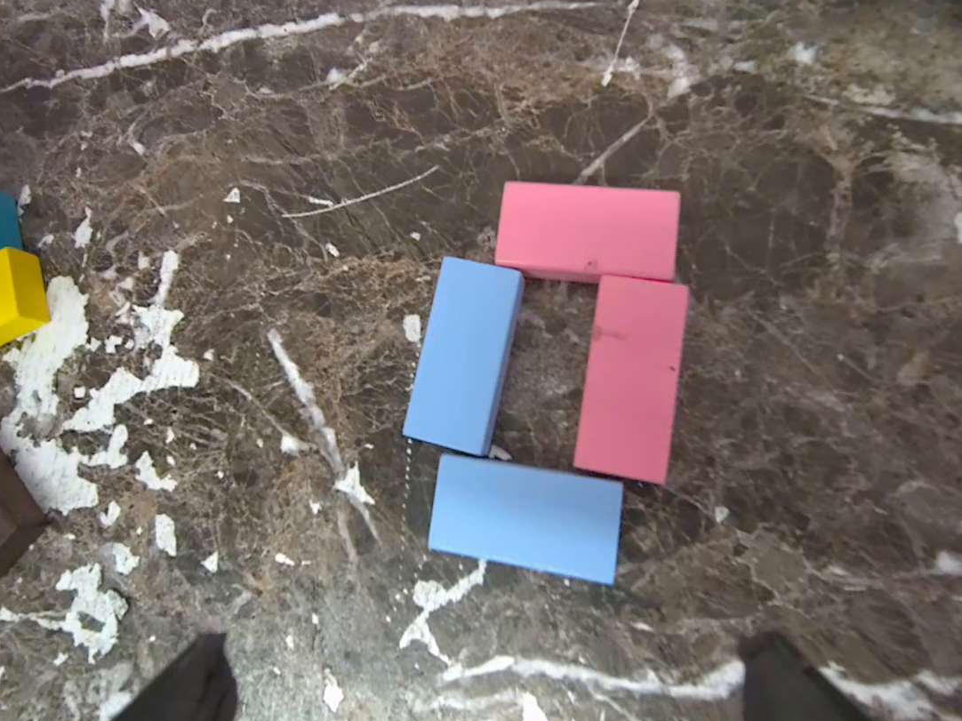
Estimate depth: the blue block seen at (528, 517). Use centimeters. About 19.2 cm
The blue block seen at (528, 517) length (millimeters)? About 60 mm
